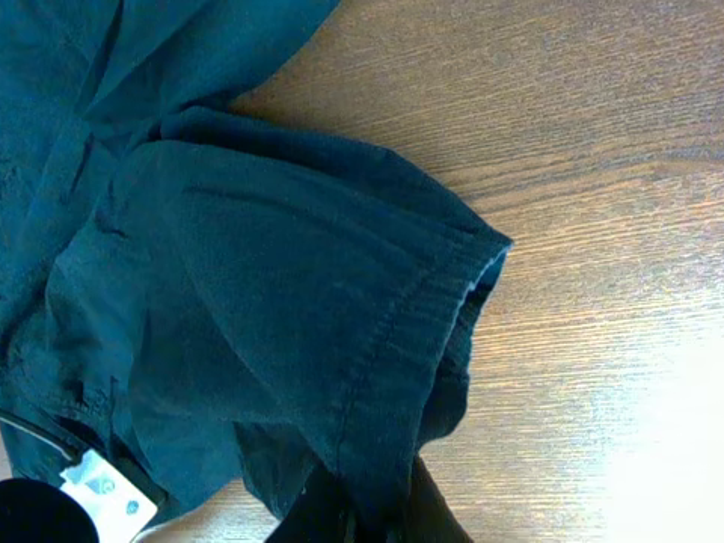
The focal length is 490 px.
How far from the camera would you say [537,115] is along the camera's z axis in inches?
11.12

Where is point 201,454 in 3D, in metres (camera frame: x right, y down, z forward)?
(-0.110, 0.126, 0.338)

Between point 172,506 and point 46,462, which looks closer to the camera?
point 172,506

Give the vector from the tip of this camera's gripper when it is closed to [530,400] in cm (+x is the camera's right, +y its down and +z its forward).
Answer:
(9.9, 4.2, 19.5)

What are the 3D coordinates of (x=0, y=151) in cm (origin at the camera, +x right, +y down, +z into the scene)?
(-28.3, -9.4, 38.3)

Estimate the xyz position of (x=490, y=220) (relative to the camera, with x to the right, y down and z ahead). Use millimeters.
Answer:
(77, -30, 292)

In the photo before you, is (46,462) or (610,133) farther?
(46,462)

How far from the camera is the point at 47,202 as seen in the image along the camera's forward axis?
37.1 centimetres

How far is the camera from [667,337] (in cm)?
26.7

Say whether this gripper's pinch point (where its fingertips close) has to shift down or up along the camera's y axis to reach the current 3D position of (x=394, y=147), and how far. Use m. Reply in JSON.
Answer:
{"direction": "up", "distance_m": 0.113}

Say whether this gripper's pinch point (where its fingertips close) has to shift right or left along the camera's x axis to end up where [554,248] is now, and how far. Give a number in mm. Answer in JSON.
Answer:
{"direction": "right", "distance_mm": 111}

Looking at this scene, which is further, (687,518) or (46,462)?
(46,462)

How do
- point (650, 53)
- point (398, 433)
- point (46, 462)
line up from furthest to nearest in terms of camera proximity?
point (46, 462) > point (650, 53) > point (398, 433)

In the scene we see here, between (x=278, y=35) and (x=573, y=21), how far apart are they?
0.179 meters

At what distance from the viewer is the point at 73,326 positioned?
37.1 centimetres

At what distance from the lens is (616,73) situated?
0.270 metres

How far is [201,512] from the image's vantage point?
0.359 meters

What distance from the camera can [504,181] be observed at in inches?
11.40

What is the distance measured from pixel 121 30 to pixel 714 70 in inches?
14.44

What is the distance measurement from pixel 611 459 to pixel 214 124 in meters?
0.320

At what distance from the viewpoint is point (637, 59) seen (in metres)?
0.266

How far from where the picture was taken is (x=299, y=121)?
327 millimetres

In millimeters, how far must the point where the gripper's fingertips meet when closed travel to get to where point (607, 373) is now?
230

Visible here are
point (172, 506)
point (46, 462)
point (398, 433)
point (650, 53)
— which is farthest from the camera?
point (46, 462)

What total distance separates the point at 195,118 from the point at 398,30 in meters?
0.145

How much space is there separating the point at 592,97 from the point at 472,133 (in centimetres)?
6.8
